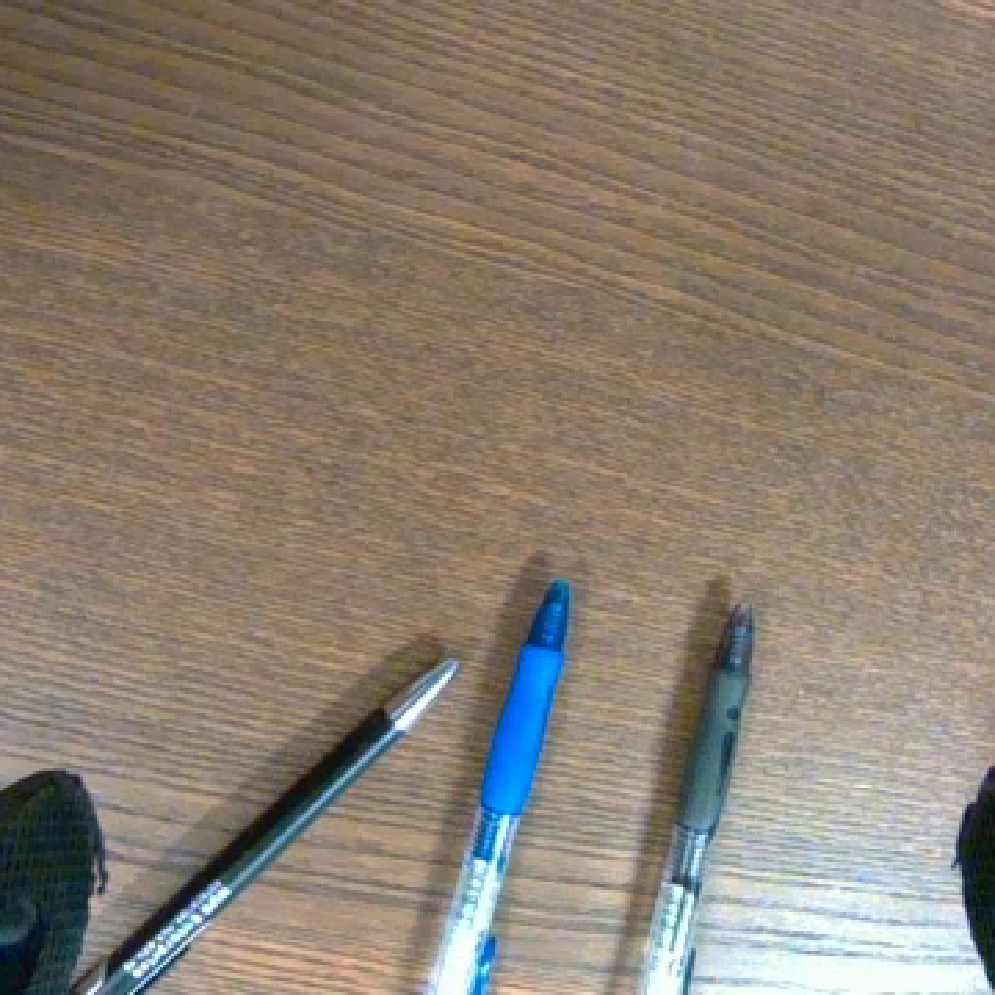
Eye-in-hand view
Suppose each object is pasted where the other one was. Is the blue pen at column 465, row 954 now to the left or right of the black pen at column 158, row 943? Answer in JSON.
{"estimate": "left"}
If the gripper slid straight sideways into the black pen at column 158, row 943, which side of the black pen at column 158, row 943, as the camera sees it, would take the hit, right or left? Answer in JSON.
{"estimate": "right"}
